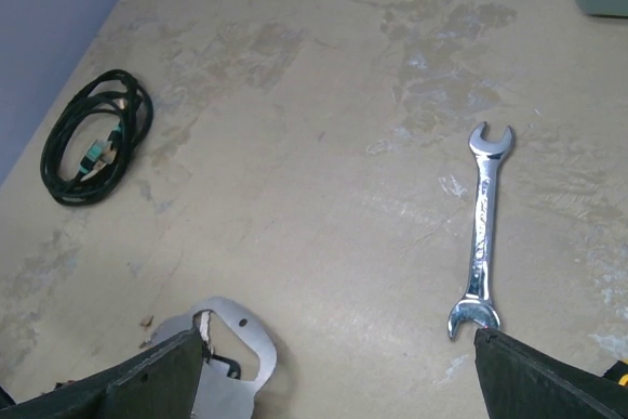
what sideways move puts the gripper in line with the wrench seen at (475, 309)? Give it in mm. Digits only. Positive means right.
+91
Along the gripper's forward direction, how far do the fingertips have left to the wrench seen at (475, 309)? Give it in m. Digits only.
0.102
